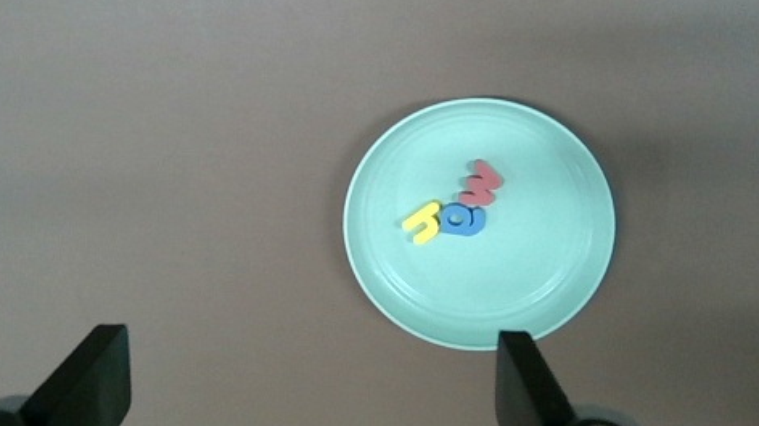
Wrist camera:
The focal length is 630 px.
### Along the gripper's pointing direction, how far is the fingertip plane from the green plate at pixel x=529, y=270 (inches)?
12.4 inches

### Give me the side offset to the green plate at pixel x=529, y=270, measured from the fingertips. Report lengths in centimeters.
14.7 centimeters right

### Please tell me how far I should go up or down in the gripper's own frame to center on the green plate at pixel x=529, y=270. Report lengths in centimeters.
7.9 centimeters down

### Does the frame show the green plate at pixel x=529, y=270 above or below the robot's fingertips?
above

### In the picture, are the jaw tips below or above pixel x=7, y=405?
above

